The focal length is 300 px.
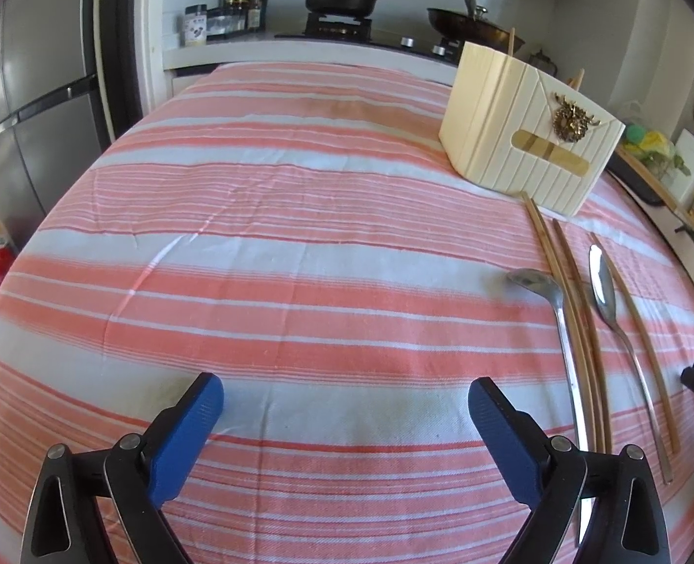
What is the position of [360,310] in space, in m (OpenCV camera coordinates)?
(0.006, 0.013, 0.142)

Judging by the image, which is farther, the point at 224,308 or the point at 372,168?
the point at 372,168

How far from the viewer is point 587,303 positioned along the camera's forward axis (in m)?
0.169

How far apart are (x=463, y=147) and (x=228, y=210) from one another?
207 millimetres

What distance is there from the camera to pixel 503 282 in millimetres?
171

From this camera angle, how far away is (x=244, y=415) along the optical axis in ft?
0.339

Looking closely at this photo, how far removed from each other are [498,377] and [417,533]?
3.22 inches

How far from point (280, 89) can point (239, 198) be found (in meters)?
0.279

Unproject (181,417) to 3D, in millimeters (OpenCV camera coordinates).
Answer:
(-51, 41, 76)

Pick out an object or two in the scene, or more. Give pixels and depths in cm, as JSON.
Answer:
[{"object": "ladle", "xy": [560, 342], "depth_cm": 14.7}]

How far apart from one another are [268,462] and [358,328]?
0.230 ft

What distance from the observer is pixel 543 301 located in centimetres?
16.7

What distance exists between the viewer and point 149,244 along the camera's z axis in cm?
15.1

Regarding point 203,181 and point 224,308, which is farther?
point 203,181

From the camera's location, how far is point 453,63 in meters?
0.583

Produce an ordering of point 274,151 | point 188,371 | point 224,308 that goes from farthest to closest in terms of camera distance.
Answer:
point 274,151 > point 224,308 > point 188,371

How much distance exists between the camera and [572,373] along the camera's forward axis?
0.133 m

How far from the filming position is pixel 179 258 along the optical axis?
147mm
